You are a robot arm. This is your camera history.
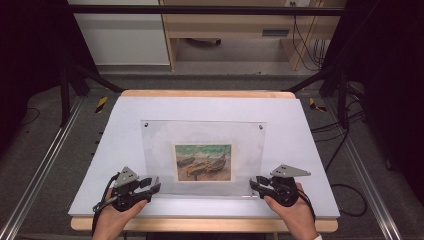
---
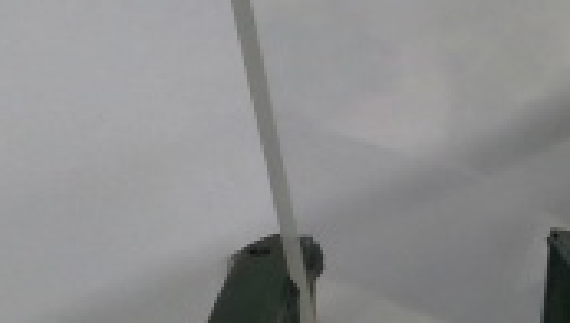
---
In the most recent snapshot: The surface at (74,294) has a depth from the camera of 6 inches.
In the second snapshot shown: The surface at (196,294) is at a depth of 6 inches.
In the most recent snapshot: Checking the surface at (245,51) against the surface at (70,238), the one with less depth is the surface at (70,238).
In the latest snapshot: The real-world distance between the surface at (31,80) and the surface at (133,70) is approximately 1 inch.
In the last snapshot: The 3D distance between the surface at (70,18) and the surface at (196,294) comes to 4 inches.
